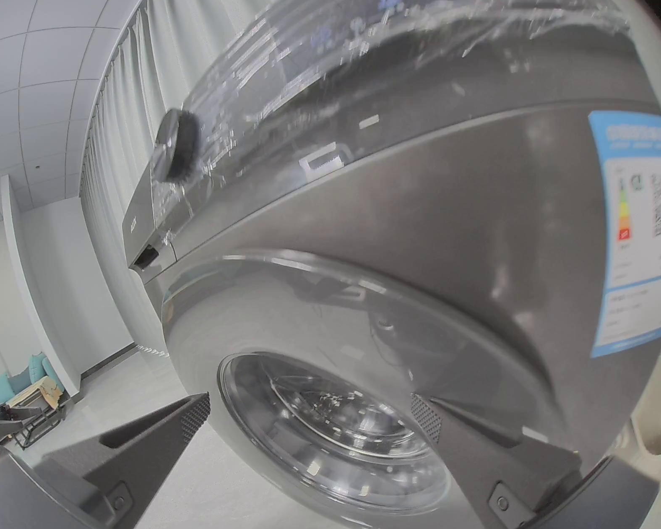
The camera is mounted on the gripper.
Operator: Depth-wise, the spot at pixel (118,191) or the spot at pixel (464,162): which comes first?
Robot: spot at pixel (464,162)
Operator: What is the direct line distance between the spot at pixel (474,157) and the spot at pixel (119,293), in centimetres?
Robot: 358.7
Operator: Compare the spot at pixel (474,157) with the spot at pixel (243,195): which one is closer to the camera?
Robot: spot at pixel (474,157)
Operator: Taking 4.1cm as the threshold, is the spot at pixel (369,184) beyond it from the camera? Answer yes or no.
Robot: yes
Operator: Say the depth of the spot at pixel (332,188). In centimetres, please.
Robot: 10.0
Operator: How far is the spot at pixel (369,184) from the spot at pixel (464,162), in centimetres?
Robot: 4.0
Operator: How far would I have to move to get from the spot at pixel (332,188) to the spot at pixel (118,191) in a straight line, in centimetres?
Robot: 217.9
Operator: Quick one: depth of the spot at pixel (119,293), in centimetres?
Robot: 214.2
